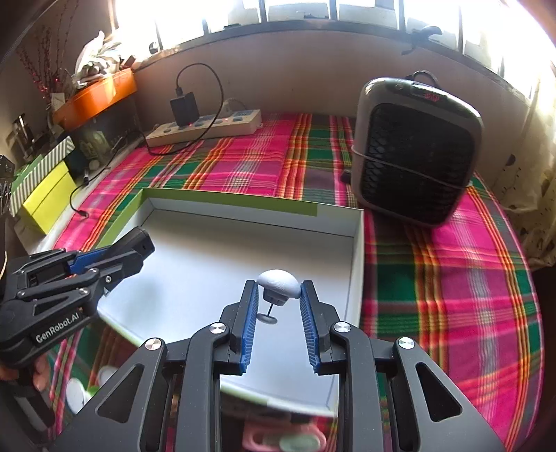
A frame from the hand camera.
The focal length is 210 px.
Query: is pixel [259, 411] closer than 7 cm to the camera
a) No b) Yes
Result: a) No
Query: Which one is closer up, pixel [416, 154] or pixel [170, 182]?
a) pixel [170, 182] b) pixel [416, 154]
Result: b) pixel [416, 154]
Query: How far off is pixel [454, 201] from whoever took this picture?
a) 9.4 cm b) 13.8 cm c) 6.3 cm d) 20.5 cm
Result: b) 13.8 cm
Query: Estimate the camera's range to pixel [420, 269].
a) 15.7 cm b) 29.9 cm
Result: a) 15.7 cm
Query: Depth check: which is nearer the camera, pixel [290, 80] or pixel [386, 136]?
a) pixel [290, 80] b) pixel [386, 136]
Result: b) pixel [386, 136]
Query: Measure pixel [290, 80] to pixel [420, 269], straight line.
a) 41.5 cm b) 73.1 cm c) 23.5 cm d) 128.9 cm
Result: a) 41.5 cm
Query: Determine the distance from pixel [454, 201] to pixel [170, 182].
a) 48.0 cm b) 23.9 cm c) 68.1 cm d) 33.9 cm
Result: d) 33.9 cm
